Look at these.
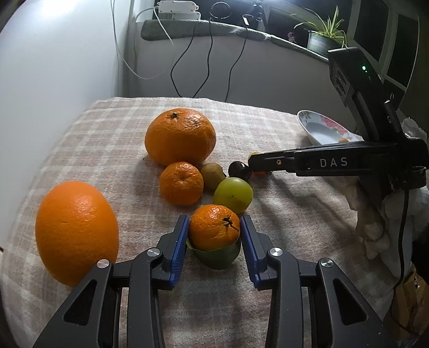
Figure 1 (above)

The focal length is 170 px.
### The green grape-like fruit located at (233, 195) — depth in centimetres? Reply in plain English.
14 cm, roughly.

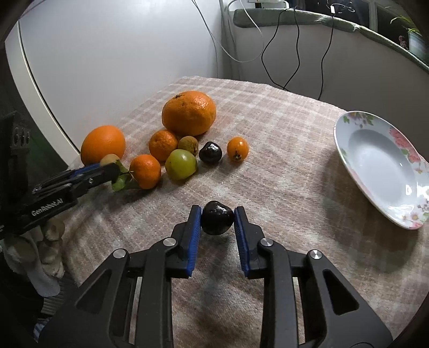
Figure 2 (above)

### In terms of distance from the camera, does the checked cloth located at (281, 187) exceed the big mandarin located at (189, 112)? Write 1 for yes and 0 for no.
0

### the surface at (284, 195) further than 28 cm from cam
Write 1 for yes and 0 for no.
0

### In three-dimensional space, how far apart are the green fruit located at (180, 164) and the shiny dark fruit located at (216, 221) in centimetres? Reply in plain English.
Roughly 7 cm.

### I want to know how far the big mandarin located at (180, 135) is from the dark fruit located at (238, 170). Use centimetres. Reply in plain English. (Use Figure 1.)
7 cm

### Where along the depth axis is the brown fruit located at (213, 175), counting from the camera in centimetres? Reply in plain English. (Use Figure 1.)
Maybe 16 cm.

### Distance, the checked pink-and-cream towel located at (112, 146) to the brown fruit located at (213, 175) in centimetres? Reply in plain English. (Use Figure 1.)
Around 14 cm, point to point.

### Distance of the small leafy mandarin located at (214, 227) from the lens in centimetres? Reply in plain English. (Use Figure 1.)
Somewhere near 10 cm.

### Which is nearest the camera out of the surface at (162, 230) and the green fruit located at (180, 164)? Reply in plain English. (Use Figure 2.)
That would be the surface at (162, 230).

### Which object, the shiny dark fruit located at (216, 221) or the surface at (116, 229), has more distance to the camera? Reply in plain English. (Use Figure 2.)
The surface at (116, 229) lies farther out.

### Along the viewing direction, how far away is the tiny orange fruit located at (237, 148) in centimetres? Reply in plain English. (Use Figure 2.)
Its depth is about 17 cm.

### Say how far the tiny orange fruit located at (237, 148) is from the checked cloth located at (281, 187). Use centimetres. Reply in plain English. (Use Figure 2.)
Looks like 6 cm.

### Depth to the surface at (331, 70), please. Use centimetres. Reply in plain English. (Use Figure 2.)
About 35 cm.

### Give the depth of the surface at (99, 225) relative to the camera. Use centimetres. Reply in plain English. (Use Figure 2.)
15 cm from the camera.

